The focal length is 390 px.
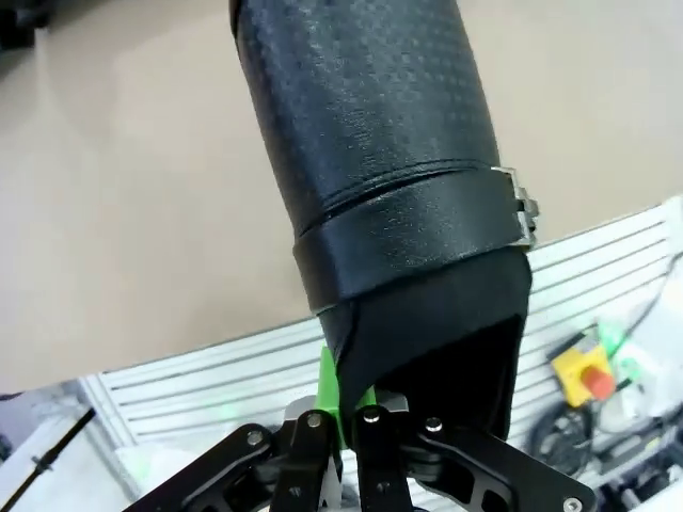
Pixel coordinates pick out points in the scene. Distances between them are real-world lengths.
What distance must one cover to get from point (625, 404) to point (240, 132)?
0.714m

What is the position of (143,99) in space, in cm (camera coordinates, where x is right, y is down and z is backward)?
(-18.6, -15.1, -30.3)

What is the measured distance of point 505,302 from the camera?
0.295 ft

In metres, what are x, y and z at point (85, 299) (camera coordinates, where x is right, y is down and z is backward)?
(-0.272, 0.039, -0.344)

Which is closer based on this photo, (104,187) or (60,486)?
(104,187)

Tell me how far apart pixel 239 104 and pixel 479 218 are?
0.284 m

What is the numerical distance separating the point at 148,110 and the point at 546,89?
0.374 meters

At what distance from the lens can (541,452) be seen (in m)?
0.525

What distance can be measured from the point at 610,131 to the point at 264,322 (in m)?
0.400

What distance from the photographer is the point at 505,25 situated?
296 millimetres

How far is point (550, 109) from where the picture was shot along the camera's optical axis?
31.4cm

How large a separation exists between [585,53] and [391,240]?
38.1 cm

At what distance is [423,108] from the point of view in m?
0.086

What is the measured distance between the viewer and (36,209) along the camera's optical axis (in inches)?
12.61

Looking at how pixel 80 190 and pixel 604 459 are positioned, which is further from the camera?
pixel 604 459

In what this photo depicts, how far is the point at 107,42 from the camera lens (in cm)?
28.7

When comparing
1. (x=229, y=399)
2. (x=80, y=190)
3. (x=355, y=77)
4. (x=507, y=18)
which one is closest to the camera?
(x=355, y=77)

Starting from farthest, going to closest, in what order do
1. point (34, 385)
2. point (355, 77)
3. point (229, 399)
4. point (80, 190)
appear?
point (229, 399) → point (34, 385) → point (80, 190) → point (355, 77)

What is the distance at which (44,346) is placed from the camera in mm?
356

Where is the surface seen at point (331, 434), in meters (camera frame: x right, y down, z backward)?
(-0.004, 0.048, -0.101)

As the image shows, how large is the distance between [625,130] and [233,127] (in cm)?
39.6

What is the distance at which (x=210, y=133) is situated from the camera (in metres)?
0.313
